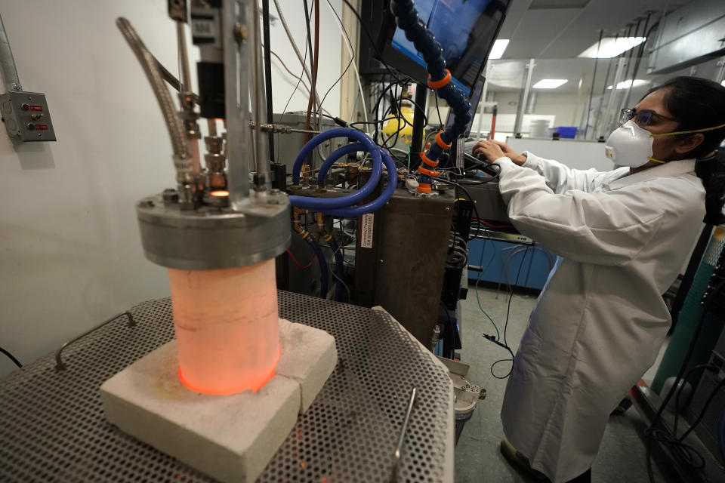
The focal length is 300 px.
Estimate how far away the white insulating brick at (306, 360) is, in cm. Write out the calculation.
Opposite edges: (307, 325), (302, 413)
True size ≈ 14.4 cm
Size in pixels = sqrt((307 - 302)^2 + (413 - 325)^2) = 88 px
Distance = focal length * true size / size in pixels = 300 * 14.4 / 88 = 49.1 cm
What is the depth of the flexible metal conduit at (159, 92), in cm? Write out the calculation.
Opposite edges: (125, 17), (188, 168)
True size ≈ 18.8 cm
Size in pixels = sqrt((188 - 125)^2 + (168 - 17)^2) = 164 px
Distance = focal length * true size / size in pixels = 300 * 18.8 / 164 = 34.4 cm
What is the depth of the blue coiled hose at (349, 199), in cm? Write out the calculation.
Opposite edges: (292, 172), (397, 172)
True size ≈ 22.7 cm
Size in pixels = 397 - 292 = 105 px
Distance = focal length * true size / size in pixels = 300 * 22.7 / 105 = 64.9 cm
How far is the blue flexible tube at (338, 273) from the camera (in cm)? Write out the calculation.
Opposite edges: (335, 239), (340, 301)
True size ≈ 19.2 cm
Size in pixels = sqrt((340 - 335)^2 + (301 - 239)^2) = 62 px
Distance = focal length * true size / size in pixels = 300 * 19.2 / 62 = 92.9 cm
